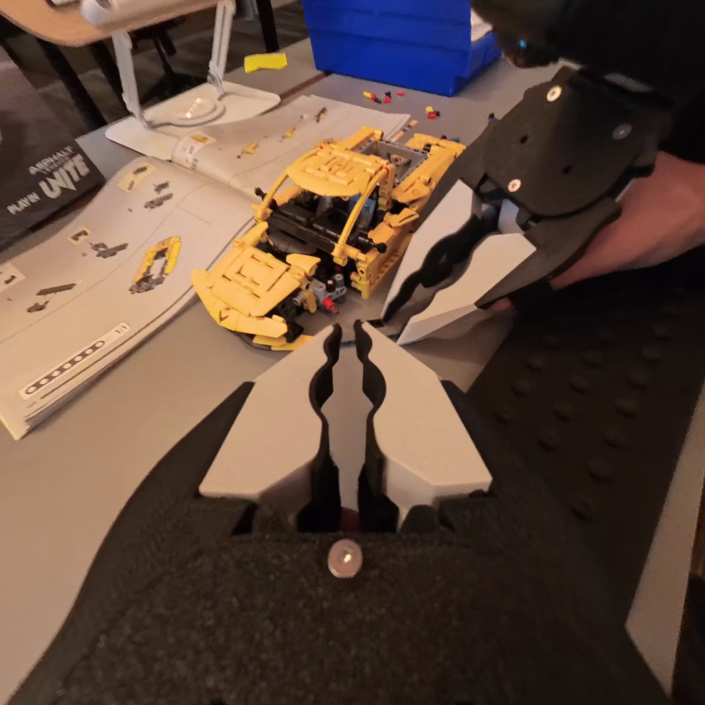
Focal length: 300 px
[request] Estimate the distance from the camera to the spot at <172, 608>.
[reply] around 4.4 cm
[request] The spot at <478, 151> vs the spot at <660, 23>, which is nearer the lens?
[reply] the spot at <660, 23>
[request] Which lies at the greater depth: the spot at <86, 595> or the spot at <689, 609>?
[reply] the spot at <689, 609>
[request] i need the depth for the spot at <618, 141>
[reply] around 12.7 cm
[request] Estimate the real-world distance between the spot at <478, 151> and the spot at <618, 141>.
[reply] around 6.7 cm
[request] What's the distance to the spot at <85, 546> from the camera position?
[reply] around 16.3 cm
[request] how far between the spot at <172, 608> and the spot at <86, 595>
[reply] around 1.8 cm
